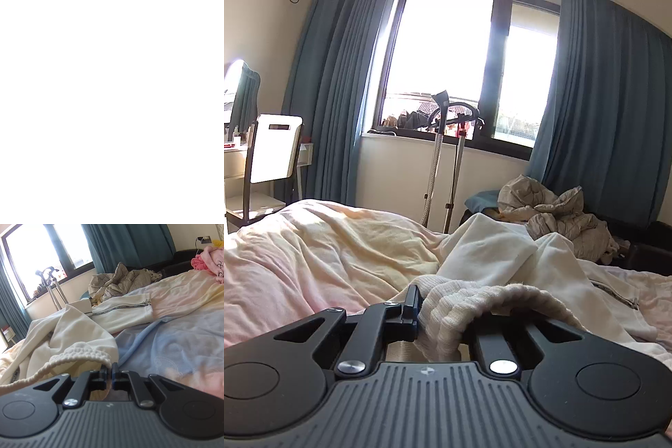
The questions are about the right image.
Is the surface at x=524, y=170 or the bed at x=299, y=248 the nearer one? Reply in plain English. Should be the bed at x=299, y=248.
Between the white zip-up jacket at x=503, y=252 and the garment steamer stand at x=459, y=152, which is nearer the lens? Reply in plain English. The closer one is the white zip-up jacket.
What's the camera's distance to the chair at x=268, y=162? Reply in plain English. Estimated at 3.4 ft.
I need the actual distance from the white zip-up jacket at x=503, y=252 to the chair at x=268, y=162, not the on-screen one. Reply in plain English. Straight line: 4.0 ft.
What's the depth to the surface at x=288, y=170? Reply in plain English. The surface at x=288, y=170 sits about 3.9 ft away.
Say which is more distant from the camera: the surface at x=577, y=114 or the surface at x=380, y=75. Reply in plain English. Probably the surface at x=380, y=75.
Where along the depth axis is the surface at x=600, y=59, counting from the camera? Reply in plain English. Its depth is about 4.4 ft.
Can you measure the garment steamer stand at x=459, y=152 to the surface at x=524, y=170? Reply in plain English. Roughly 1.9 ft in a straight line.
